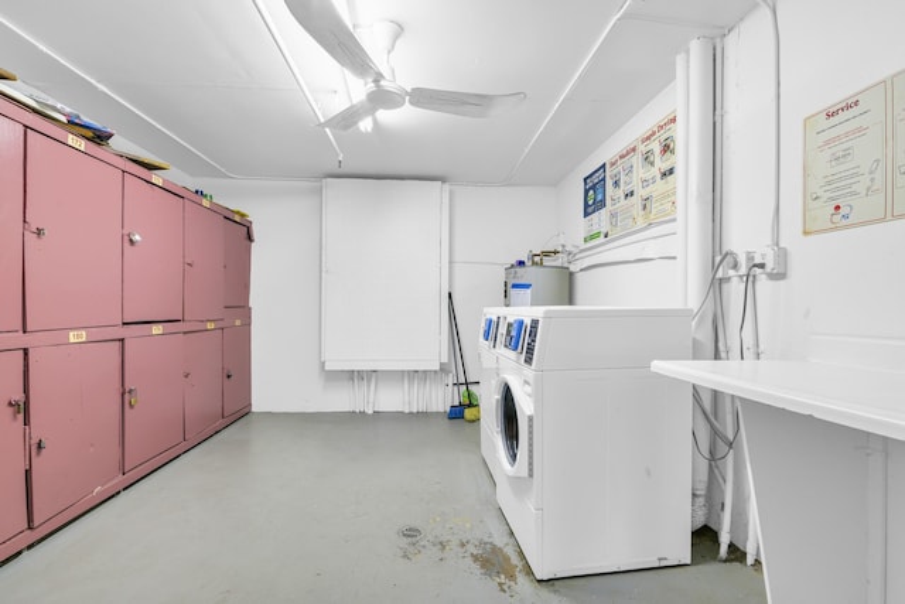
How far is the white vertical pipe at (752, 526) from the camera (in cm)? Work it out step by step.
Edges: (751, 487), (750, 566)
Actual size ≈ 32.8 cm
Size in pixels = √((751 - 750)² + (566 - 487)²) = 79 px
Focal length ≈ 400 px
Distance = focal length · actual size / size in pixels = 400 · 32.8 / 79 = 166.1 cm
